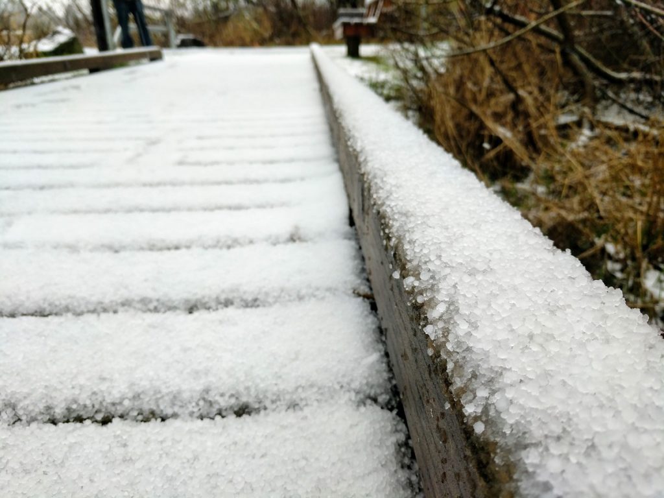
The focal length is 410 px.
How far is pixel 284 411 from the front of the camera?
612 millimetres

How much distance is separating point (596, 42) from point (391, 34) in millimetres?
1620

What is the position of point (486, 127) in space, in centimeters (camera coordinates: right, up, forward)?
(100, 79, 268)

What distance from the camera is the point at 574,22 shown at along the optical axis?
10.9 feet

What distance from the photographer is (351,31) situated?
22.2ft

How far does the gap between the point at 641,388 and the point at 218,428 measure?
0.50m

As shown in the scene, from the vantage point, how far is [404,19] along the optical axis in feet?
11.6

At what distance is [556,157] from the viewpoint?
2174 mm

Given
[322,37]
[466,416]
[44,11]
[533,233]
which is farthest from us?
[322,37]

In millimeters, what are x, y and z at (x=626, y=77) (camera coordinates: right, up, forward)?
(1759, 1024, 2465)

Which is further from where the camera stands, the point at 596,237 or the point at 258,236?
the point at 596,237

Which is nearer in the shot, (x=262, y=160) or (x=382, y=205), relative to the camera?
(x=382, y=205)

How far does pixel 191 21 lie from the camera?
615 inches

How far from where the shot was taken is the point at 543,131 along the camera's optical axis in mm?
2506

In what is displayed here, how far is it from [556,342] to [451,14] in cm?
340

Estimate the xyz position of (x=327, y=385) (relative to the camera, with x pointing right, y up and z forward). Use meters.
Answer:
(-0.01, -0.22, 0.65)

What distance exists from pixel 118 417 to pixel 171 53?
8913 mm

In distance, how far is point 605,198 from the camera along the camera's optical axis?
1988mm

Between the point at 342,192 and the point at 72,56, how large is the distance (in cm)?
397

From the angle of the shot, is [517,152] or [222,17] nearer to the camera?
[517,152]

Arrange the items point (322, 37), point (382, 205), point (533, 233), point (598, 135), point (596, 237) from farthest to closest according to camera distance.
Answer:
point (322, 37), point (598, 135), point (596, 237), point (382, 205), point (533, 233)

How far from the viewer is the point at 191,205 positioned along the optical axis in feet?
4.14

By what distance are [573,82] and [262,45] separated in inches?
498
